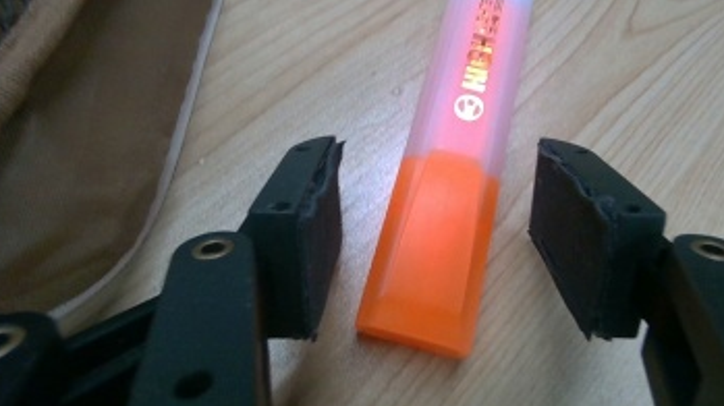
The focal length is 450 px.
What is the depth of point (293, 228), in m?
0.072
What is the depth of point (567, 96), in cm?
13.6
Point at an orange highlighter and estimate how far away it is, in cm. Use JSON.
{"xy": [420, 305], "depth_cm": 8.9}
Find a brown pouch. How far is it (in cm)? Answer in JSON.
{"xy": [84, 88], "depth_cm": 8.8}
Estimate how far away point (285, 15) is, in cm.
14.1
